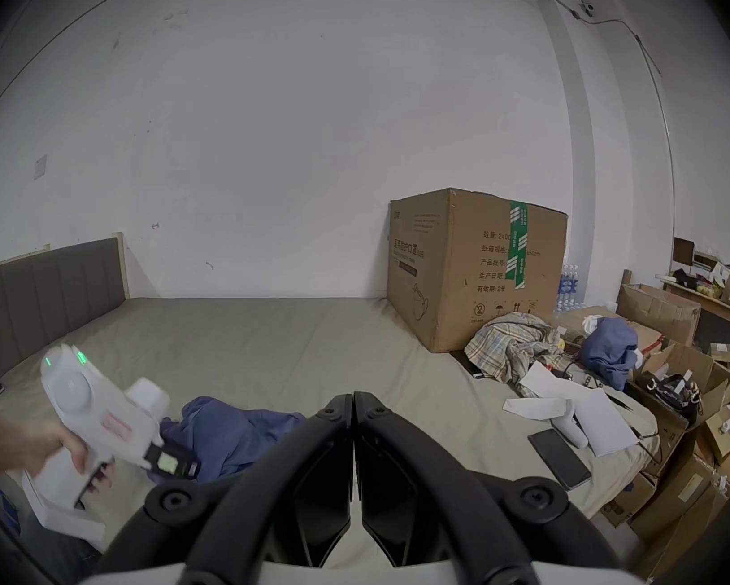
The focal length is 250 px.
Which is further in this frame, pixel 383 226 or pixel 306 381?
pixel 383 226

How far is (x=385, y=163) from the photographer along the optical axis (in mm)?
1145

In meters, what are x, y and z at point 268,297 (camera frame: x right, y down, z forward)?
(-0.492, 0.027, 1.246)

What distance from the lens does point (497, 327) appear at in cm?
67.5

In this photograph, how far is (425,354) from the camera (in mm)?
759

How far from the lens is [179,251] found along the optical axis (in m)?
1.088

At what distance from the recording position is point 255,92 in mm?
927

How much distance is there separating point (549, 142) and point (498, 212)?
50.17 inches

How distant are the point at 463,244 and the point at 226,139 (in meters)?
1.174

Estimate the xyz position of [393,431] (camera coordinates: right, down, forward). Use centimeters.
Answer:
(1.0, 4.6, 7.6)

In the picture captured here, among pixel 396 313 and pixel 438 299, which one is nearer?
pixel 438 299

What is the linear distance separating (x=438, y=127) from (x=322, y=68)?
2.224ft

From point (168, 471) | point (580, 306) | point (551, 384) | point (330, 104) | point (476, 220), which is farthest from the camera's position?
point (580, 306)

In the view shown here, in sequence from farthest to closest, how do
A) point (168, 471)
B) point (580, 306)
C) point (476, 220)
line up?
point (580, 306) → point (476, 220) → point (168, 471)

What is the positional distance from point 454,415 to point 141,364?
830 millimetres

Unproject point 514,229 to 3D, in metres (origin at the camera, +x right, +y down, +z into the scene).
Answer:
(0.470, -0.195, 0.698)

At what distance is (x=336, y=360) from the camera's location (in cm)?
69.4

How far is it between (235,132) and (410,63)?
988 millimetres

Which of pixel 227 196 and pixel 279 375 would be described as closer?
pixel 279 375

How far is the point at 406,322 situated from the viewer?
1.006 meters

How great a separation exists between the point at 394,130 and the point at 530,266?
89.8cm

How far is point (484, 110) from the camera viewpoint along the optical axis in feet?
3.665

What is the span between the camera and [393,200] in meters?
1.185
